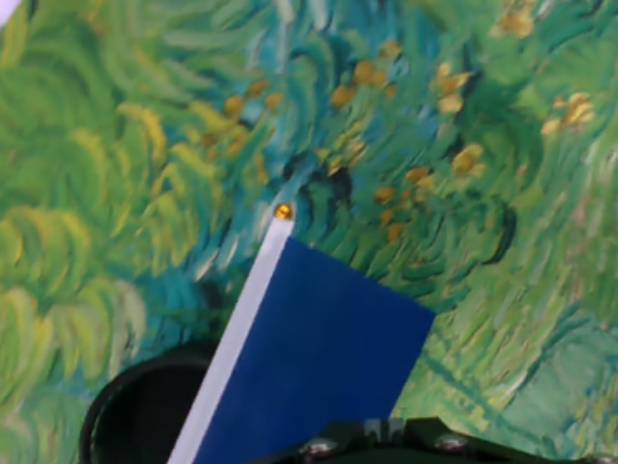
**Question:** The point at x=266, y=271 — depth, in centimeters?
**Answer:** From the lens, the point at x=266, y=271 is about 35.5 centimeters away.

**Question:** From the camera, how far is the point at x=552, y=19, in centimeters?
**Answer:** Looking through the camera, the point at x=552, y=19 is about 46.2 centimeters away.

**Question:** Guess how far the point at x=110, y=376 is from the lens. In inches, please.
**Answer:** From where the picture was taken, the point at x=110, y=376 is about 17.8 inches away.

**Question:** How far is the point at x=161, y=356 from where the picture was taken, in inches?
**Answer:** The point at x=161, y=356 has a depth from the camera of 14.2 inches.

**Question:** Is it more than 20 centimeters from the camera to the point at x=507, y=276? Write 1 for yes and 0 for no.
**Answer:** 1

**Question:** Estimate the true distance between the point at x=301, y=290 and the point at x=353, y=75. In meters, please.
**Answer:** Measured point to point, the point at x=301, y=290 and the point at x=353, y=75 are 0.159 meters apart.

